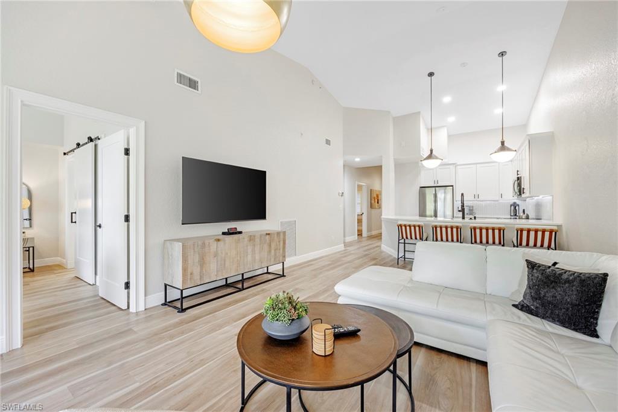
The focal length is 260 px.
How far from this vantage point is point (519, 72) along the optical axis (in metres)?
4.74

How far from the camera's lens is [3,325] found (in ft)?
6.78

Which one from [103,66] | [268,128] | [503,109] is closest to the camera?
[103,66]

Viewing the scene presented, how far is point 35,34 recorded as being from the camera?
2.24m

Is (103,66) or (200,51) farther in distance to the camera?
(200,51)

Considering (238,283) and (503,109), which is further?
(503,109)

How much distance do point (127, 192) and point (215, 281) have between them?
1.52 metres

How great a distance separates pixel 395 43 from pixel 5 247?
5.28 metres

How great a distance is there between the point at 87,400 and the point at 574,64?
528cm

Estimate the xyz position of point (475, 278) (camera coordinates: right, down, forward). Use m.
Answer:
(1.52, 0.66, 2.35)

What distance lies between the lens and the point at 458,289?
2400 millimetres

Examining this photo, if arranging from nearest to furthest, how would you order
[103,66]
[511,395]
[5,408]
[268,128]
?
1. [511,395]
2. [5,408]
3. [103,66]
4. [268,128]

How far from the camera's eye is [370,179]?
1071 centimetres

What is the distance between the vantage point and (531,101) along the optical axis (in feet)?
19.0

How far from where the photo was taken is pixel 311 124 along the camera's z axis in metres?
5.69

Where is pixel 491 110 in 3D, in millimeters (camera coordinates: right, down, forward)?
(4500, -2358, 6348)

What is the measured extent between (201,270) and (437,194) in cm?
651

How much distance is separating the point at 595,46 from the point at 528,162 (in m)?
2.65

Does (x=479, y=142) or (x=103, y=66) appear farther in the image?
(x=479, y=142)

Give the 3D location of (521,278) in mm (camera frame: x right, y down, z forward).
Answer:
(1730, 588, 2100)

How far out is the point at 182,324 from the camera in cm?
263

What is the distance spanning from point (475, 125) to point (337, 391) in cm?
811

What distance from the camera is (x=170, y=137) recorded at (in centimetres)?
323
